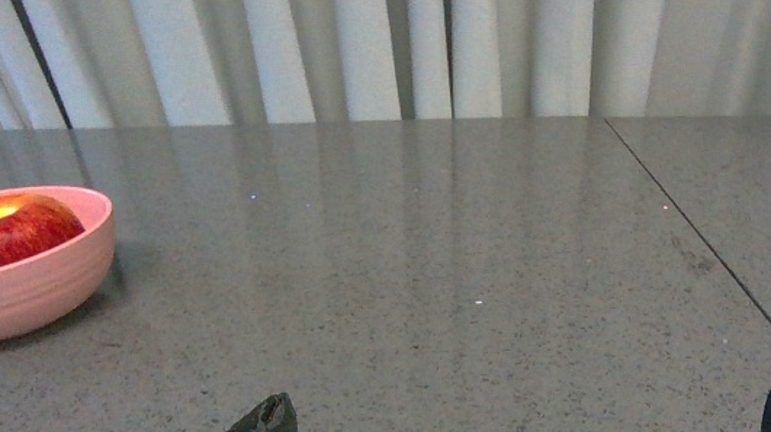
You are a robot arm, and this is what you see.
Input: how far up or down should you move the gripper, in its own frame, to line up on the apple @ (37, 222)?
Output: 6.5 cm down
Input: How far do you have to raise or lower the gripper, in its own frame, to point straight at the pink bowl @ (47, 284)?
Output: 8.3 cm down
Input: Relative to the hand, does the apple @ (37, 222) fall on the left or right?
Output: left
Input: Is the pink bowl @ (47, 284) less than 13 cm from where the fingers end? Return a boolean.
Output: false
